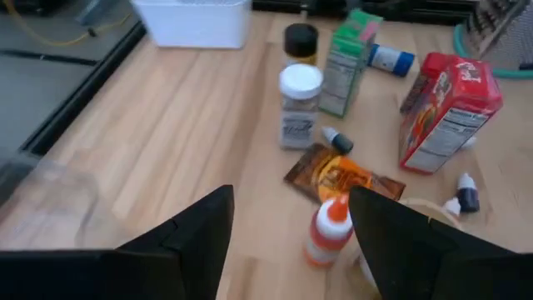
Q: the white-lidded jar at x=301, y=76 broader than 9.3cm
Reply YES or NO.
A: NO.
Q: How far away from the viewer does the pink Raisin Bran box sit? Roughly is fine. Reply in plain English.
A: About 26cm.
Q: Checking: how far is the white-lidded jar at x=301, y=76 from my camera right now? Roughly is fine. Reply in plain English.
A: Around 29cm.
